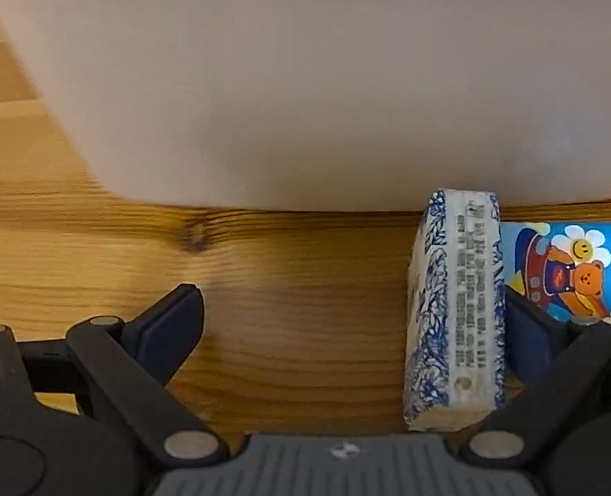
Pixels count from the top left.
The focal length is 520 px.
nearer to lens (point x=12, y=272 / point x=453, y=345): point x=453, y=345
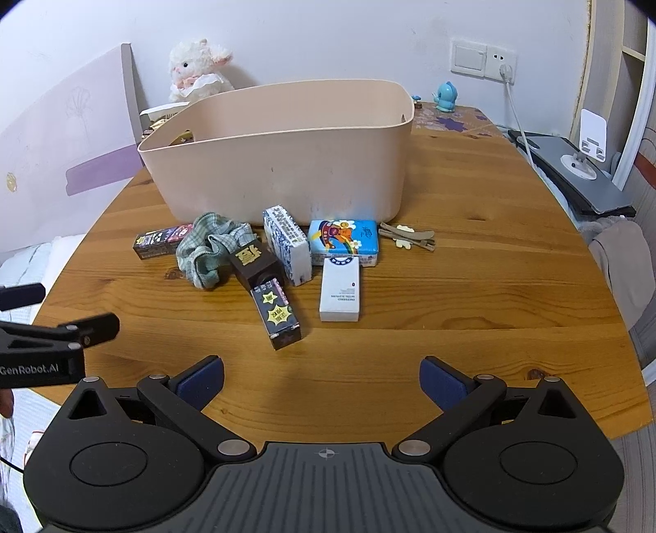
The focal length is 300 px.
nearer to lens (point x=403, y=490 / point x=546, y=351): point x=403, y=490
